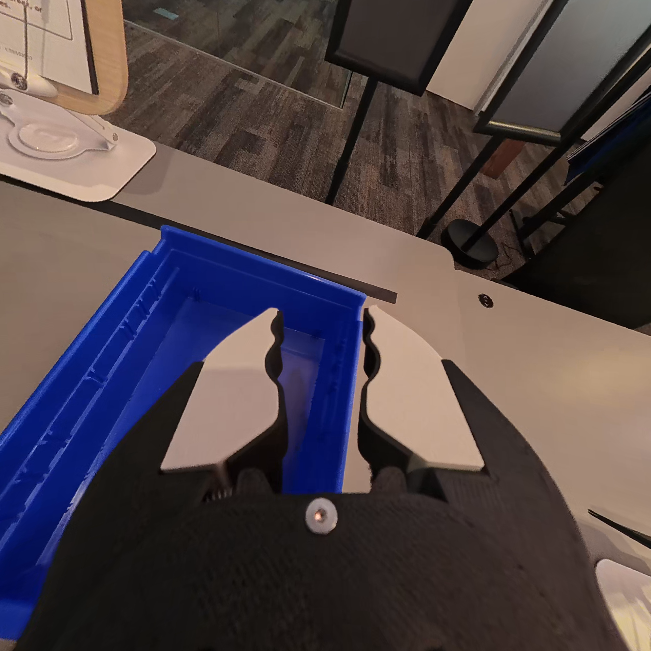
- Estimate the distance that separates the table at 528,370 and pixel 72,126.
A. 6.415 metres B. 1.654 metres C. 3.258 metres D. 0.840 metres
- D. 0.840 metres
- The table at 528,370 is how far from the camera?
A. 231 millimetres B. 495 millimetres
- B. 495 millimetres
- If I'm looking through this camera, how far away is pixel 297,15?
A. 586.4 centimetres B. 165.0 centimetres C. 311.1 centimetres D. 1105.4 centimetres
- C. 311.1 centimetres
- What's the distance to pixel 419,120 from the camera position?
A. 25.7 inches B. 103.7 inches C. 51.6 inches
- B. 103.7 inches
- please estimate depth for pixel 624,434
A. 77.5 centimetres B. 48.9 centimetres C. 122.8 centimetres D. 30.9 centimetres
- B. 48.9 centimetres
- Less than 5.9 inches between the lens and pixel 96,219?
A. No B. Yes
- A. No
